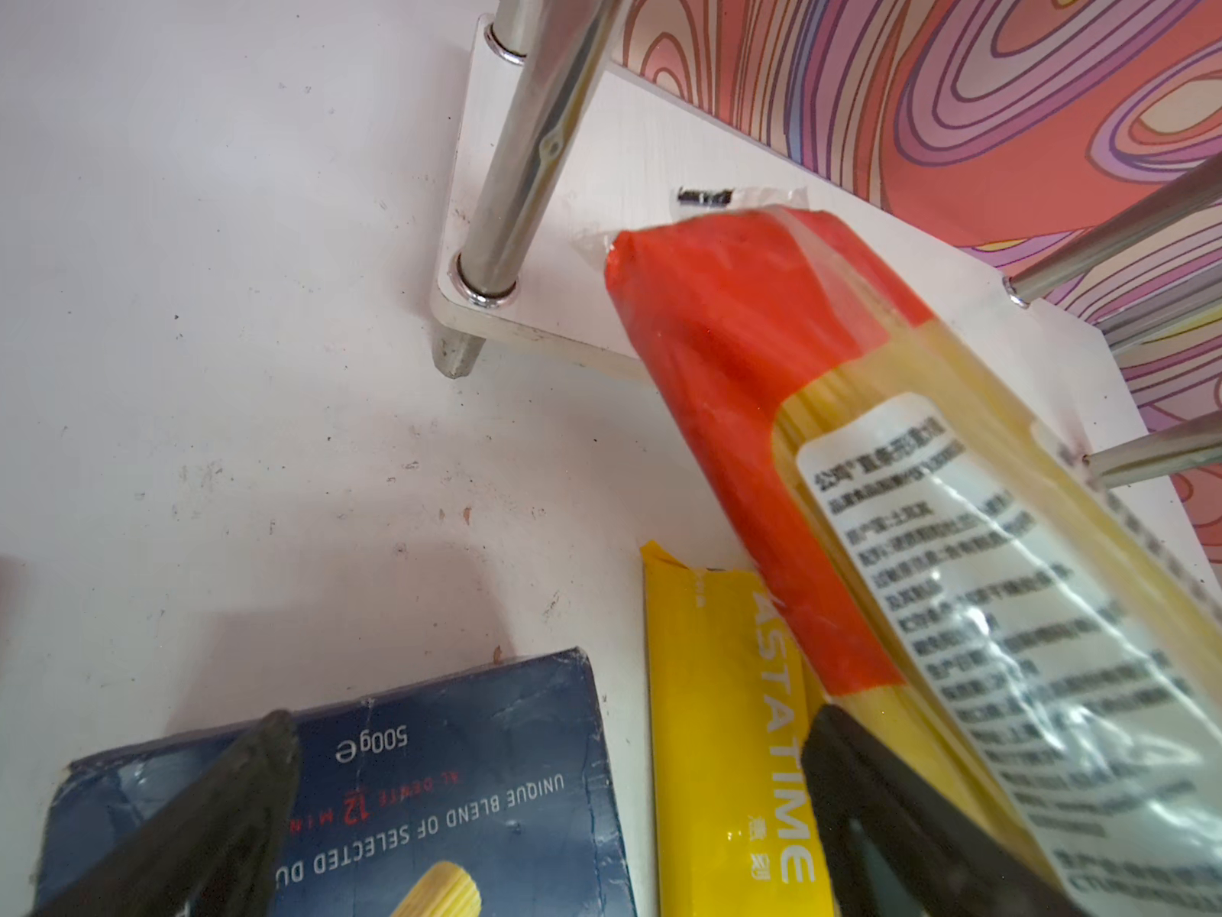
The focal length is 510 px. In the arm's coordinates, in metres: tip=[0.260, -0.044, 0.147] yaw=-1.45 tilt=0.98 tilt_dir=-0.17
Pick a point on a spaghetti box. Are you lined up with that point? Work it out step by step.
Spaghetti box: at (454, 800)
Spot straight below the gripper: (454, 737)
Error right in the picture: about 0.001 m
Error up in the picture: about -0.014 m
Picture right, in the arm's axes = (cos(yaw), sin(yaw)) = (cos(-1.45), sin(-1.45)) = (0.121, -0.993)
Picture up, in the arm's axes = (-sin(yaw), cos(yaw)) = (0.993, 0.121)
Move = error right * picture right + error up * picture up = 0.001 * (0.121, -0.993) + (-0.014) * (0.993, 0.121) = (-0.014, -0.003) m
Goal = tip + move = (0.260, -0.044) + (-0.014, -0.003) = (0.246, -0.047) m
Distance to move = sqrt((-0.014)^2 + (-0.003)^2) = 0.014 m
Lined up (within 0.02 m)? 0.014 < 0.02, so yes
